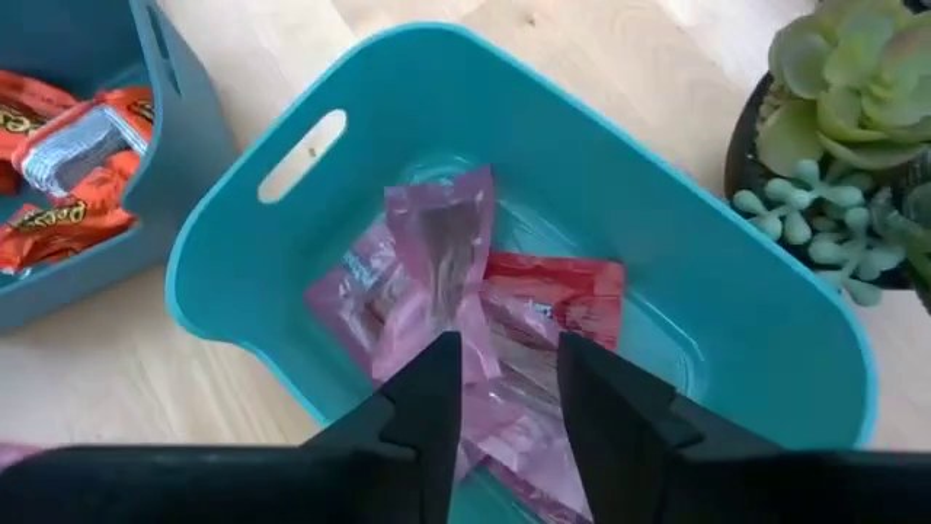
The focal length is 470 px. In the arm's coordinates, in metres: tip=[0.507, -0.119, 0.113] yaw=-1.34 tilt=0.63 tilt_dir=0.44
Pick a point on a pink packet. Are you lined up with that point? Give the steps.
Pink packet: at (441, 211)
Where the gripper would land, going straight down: (526, 363)
Gap right in the picture ≈ -0.038 m
Gap up in the picture ≈ 0.072 m
Picture right, in the arm's axes = (cos(yaw), sin(yaw)) = (cos(-1.34), sin(-1.34)) = (0.229, -0.973)
Picture up, in the arm's axes = (-sin(yaw), cos(yaw)) = (0.973, 0.229)
Move = gap right · picture right + gap up · picture up = -0.038 · (0.229, -0.973) + 0.072 · (0.973, 0.229) = (0.061, 0.053) m
Goal = tip + move = (0.507, -0.119) + (0.061, 0.053) = (0.568, -0.066) m
Distance to move = √(0.061² + 0.053²) = 0.081 m
Lined up (within 0.02 m)? 0.081 ≥ 0.02, so no
